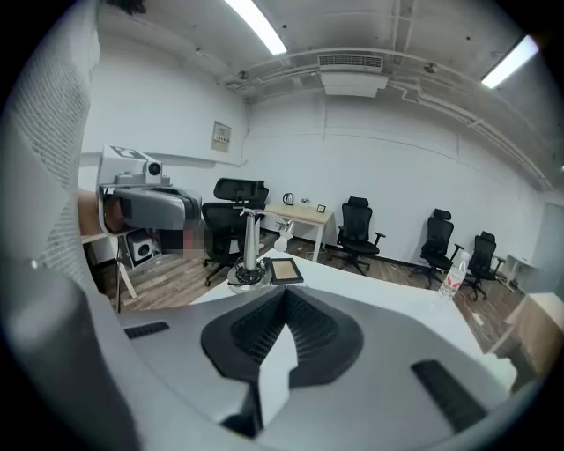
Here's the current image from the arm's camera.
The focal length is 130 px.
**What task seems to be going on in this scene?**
Handling objects with grippers at a table

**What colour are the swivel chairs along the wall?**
Black

**Tell me how far into the scene pixel 241,154 sits, measured from the camera. [m] Leave out the unit.**
2.97

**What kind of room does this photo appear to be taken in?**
An office-like room

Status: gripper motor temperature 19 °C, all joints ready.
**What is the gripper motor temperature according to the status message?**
19 °C

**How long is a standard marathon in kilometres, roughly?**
About 42 kilometres

